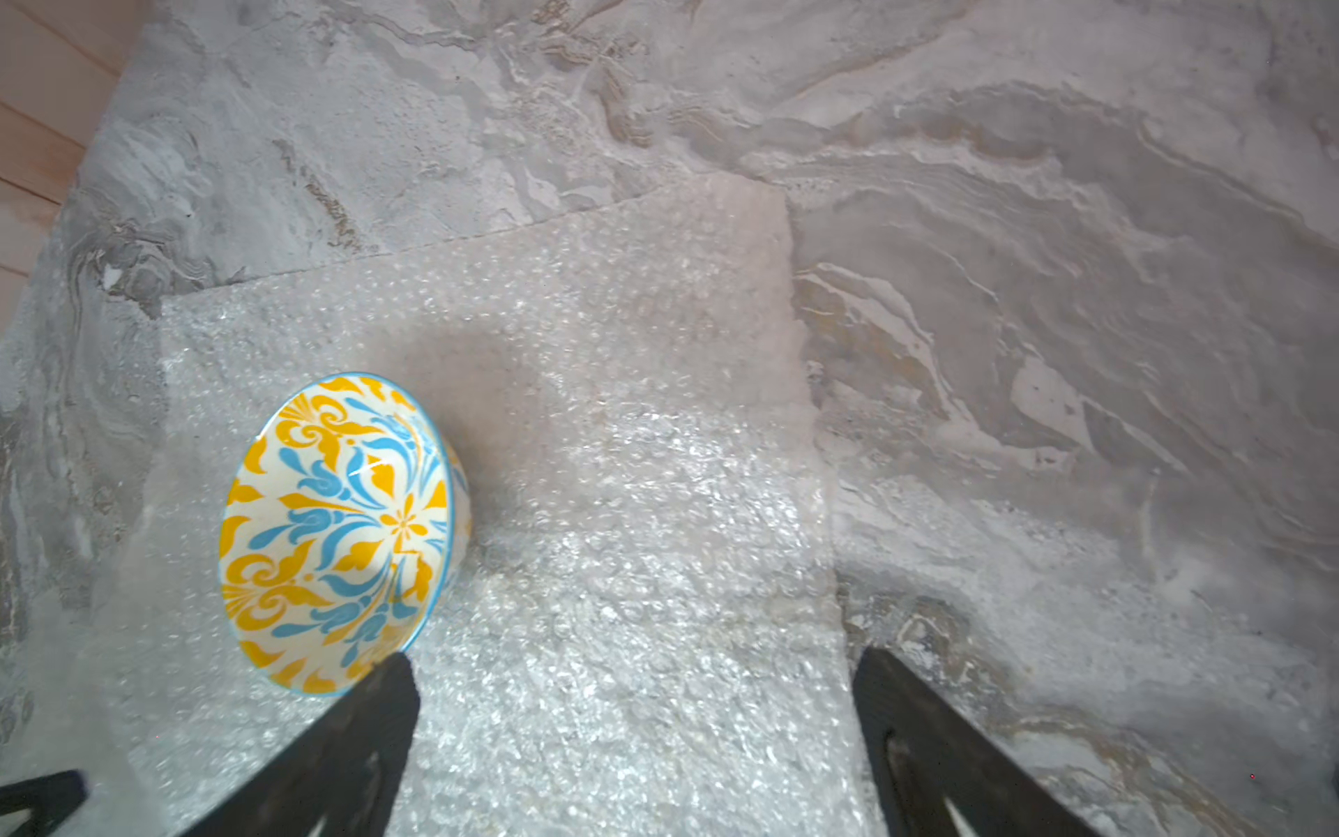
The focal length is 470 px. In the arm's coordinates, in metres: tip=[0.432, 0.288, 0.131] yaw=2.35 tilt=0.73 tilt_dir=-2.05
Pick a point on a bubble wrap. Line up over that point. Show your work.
Bubble wrap: at (630, 652)
Spot straight below the gripper: (716, 600)
Offset right in the image ≈ -0.038 m
Offset up in the image ≈ -0.021 m
Image right, in the arm's axes = (cos(yaw), sin(yaw)) = (cos(2.35), sin(2.35)) = (-0.703, 0.711)
Image up, in the arm's axes = (-sin(yaw), cos(yaw)) = (-0.711, -0.703)
Move = offset right · image right + offset up · image up = -0.038 · (-0.703, 0.711) + (-0.021) · (-0.711, -0.703) = (0.042, -0.012) m
New position = tip + move = (0.432, 0.288) + (0.042, -0.012) = (0.474, 0.276) m
Length of the move = √(0.042² + (-0.012)²) = 0.044 m
Lined up already (within 0.02 m)? 0.044 ≥ 0.02, so no
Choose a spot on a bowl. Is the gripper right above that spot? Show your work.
Bowl: at (346, 518)
Spot straight below the gripper: (716, 600)
Offset right in the image ≈ -0.173 m
Offset up in the image ≈ 0.032 m
Image right, in the arm's axes = (cos(yaw), sin(yaw)) = (cos(2.35), sin(2.35)) = (-0.703, 0.711)
Image up, in the arm's axes = (-sin(yaw), cos(yaw)) = (-0.711, -0.703)
Move = offset right · image right + offset up · image up = -0.173 · (-0.703, 0.711) + 0.032 · (-0.711, -0.703) = (0.099, -0.145) m
New position = tip + move = (0.432, 0.288) + (0.099, -0.145) = (0.531, 0.143) m
Length of the move = √(0.099² + (-0.145)²) = 0.176 m
Lined up (within 0.02 m)? 0.176 ≥ 0.02, so no
